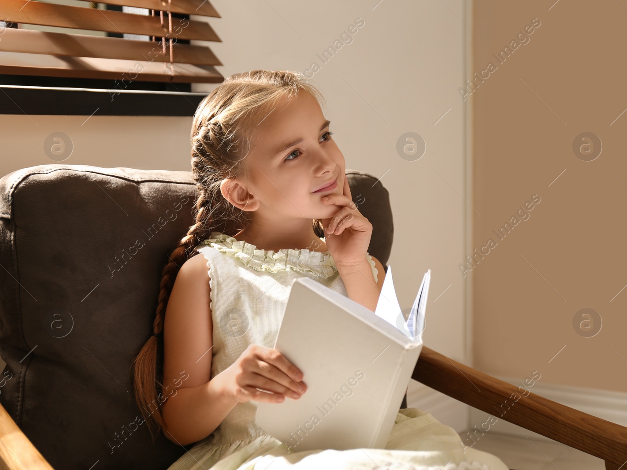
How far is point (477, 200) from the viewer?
2.04 m

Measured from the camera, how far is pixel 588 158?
1.81 m

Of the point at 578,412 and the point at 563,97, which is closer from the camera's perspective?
the point at 578,412

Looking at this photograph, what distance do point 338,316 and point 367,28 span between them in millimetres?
1201

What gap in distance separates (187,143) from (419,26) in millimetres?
901

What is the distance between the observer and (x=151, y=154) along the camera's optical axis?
48.4 inches

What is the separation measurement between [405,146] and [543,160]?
18.9 inches

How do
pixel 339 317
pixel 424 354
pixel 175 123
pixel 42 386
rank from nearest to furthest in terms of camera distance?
pixel 339 317, pixel 42 386, pixel 424 354, pixel 175 123

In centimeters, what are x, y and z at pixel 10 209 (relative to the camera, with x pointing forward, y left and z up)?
(81, 42, 3)

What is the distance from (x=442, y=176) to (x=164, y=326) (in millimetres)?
1271

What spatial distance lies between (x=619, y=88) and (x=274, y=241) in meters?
1.31

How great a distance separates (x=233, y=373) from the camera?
2.65 feet

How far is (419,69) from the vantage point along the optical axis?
71.1 inches

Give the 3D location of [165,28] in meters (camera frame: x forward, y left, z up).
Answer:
(1.21, 0.31, 0.43)

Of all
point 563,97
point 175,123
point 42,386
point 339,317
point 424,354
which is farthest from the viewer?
point 563,97

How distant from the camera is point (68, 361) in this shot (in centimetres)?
83

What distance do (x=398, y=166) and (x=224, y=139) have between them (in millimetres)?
904

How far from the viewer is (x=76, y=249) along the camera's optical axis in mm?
841

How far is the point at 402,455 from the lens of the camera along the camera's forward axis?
70 cm

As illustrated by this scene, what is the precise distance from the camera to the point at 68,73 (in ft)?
3.61

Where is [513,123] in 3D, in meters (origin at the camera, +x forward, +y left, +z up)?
(1.92, -0.67, 0.38)

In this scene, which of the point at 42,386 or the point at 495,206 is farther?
the point at 495,206

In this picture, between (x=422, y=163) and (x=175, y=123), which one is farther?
(x=422, y=163)
